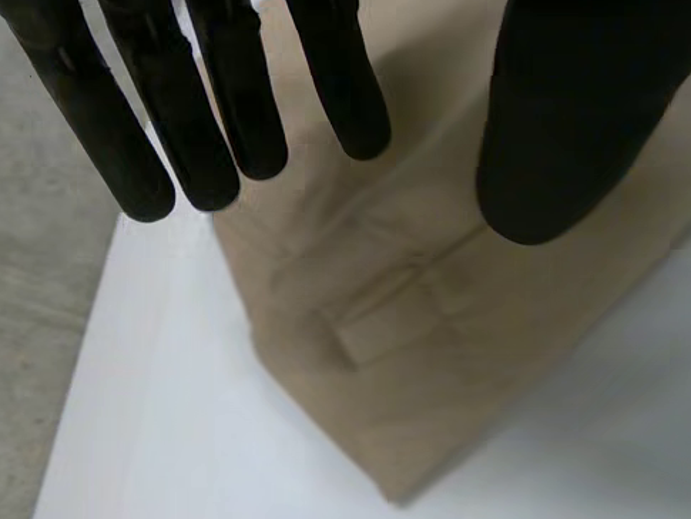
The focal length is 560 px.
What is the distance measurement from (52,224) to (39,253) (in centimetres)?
2.9

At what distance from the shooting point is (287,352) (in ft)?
0.701

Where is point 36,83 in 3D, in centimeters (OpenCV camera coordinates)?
(-29.4, -16.8, 50.5)

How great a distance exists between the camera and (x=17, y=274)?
45.1 cm

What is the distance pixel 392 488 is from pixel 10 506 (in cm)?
38.2

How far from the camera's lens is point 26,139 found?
0.485 meters

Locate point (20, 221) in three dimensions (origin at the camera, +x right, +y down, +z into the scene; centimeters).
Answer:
(-28.2, -3.3, 46.4)

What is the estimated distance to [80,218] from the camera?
1.639 ft

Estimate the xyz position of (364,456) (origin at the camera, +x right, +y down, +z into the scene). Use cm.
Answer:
(0.5, 5.9, 17.0)

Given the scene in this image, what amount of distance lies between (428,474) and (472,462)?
1.4 centimetres

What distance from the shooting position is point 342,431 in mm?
181

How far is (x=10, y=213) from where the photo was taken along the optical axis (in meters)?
0.460

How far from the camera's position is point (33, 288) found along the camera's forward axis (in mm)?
457

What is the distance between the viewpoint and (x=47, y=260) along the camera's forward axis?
1.545 feet

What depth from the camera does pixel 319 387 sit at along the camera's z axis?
0.640 feet

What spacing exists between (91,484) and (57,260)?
218 millimetres
